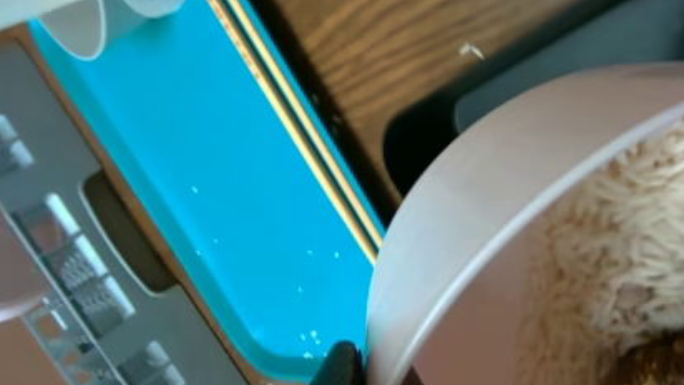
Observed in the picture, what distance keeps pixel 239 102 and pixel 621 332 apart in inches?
10.76

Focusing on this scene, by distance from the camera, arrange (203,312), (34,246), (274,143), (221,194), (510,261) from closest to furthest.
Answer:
(510,261) → (274,143) → (221,194) → (34,246) → (203,312)

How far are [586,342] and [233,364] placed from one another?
55.7cm

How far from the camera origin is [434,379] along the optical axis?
0.122m

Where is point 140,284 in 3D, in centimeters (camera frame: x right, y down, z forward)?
(-22.0, 10.0, 60.1)

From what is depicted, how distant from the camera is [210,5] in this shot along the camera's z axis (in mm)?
309

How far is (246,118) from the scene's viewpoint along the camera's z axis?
0.355 meters

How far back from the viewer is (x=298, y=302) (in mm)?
434

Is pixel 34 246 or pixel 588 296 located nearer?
pixel 588 296

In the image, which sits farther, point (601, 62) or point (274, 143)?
point (274, 143)

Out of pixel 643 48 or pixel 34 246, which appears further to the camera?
pixel 34 246

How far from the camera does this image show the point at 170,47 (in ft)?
1.236

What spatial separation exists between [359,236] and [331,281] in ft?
0.229

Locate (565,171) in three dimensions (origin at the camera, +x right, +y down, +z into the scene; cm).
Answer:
(2.8, -0.3, 6.7)

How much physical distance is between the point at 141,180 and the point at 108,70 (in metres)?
0.110

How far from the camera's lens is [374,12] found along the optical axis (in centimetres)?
24.4

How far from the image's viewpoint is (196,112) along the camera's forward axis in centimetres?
39.5

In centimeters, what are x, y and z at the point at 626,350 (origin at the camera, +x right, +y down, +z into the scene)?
(7.3, 4.1, 13.6)

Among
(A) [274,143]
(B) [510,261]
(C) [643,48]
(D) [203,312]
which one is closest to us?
(B) [510,261]

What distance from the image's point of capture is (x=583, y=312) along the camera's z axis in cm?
13.3

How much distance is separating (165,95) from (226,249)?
14.5cm

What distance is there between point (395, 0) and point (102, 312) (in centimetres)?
49.4

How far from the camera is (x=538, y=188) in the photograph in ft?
0.225
